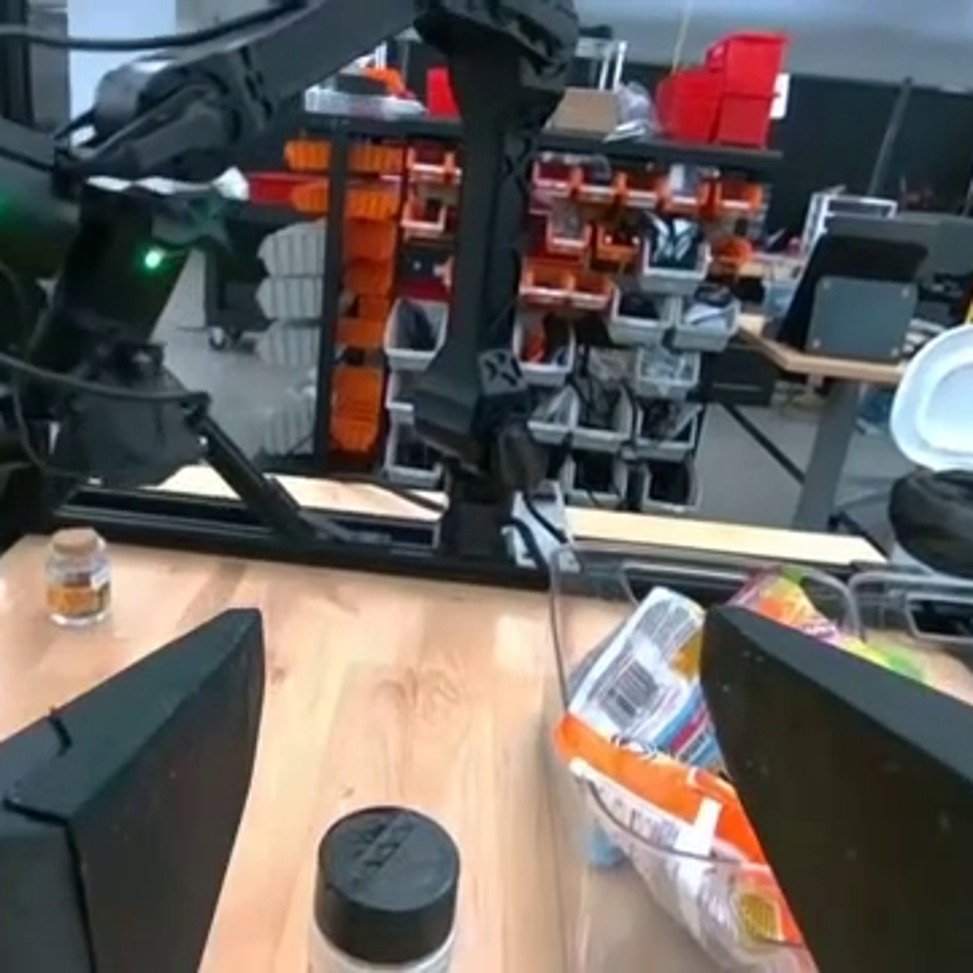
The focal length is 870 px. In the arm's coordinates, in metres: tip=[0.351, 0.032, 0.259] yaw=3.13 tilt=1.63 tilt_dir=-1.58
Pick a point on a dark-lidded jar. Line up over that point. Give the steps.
Dark-lidded jar: pixel (390, 879)
Going straight down, the gripper lands: below the image
Gap right in the image ≈ -0.003 m
Gap up in the image ≈ 0.116 m
Image right, in the arm's axes = (cos(yaw), sin(yaw)) = (cos(3.13), sin(3.13)) = (-1.000, 0.012)
Image up, in the arm's axes = (-sin(yaw), cos(yaw)) = (-0.012, -1.000)
Move = gap right × image right + gap up × image up = -0.003 × (-1.000, 0.012) + 0.116 × (-0.012, -1.000) = (0.002, -0.116) m
New position = tip + move = (0.351, 0.032) + (0.002, -0.116) = (0.353, -0.084) m
Distance to move = √(0.002² + (-0.116)²) = 0.116 m
Lined up before the move (within 0.02 m)? 0.116 ≥ 0.02, so no
